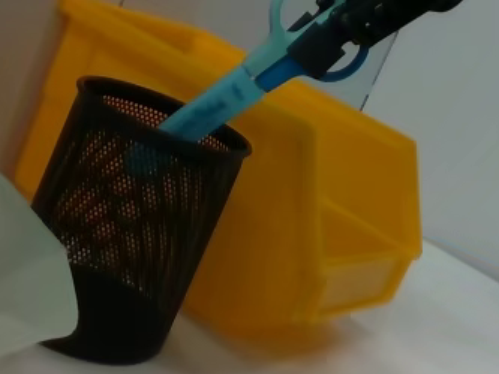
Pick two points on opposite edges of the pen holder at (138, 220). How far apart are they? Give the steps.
Physical size ≈ 13.1 cm
Edge pixels: (72, 356), (171, 98)
Size in pixels = √((171 − 72)² + (356 − 98)²) = 276 px
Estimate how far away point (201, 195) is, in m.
0.390
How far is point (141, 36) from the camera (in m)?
0.495
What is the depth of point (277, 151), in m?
0.453
